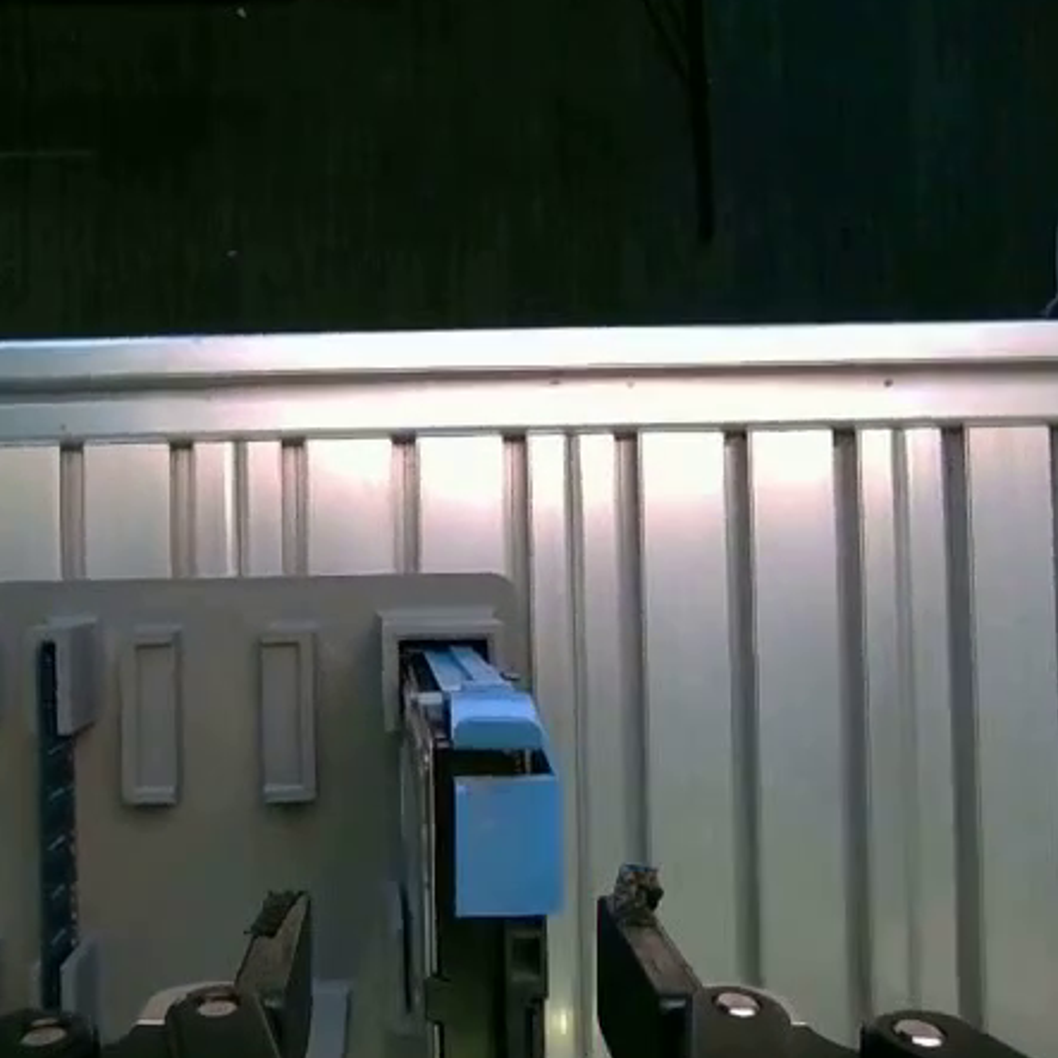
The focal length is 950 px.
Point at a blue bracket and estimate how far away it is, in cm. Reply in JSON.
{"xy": [509, 853], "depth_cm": 17.8}
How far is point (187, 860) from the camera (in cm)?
32.5
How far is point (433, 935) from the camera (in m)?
0.18
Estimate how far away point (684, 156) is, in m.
1.15
